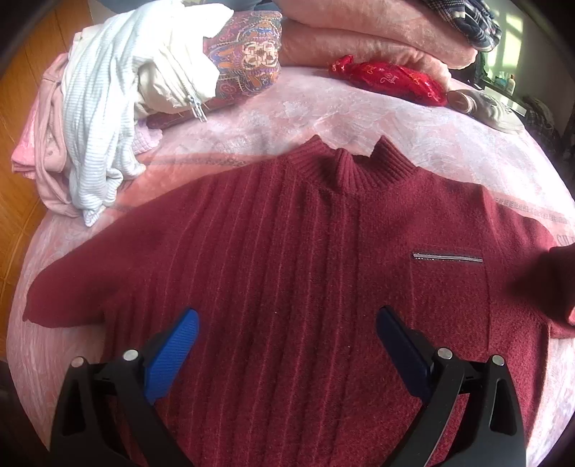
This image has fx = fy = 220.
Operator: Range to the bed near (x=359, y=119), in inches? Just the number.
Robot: 12.6
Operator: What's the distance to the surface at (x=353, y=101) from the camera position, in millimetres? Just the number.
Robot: 360
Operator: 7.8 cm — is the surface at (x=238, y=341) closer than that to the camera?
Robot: No.
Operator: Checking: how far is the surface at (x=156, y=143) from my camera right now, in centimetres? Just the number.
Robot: 36.9
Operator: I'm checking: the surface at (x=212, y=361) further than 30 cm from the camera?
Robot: No.
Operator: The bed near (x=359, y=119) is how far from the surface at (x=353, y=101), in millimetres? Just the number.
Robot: 80
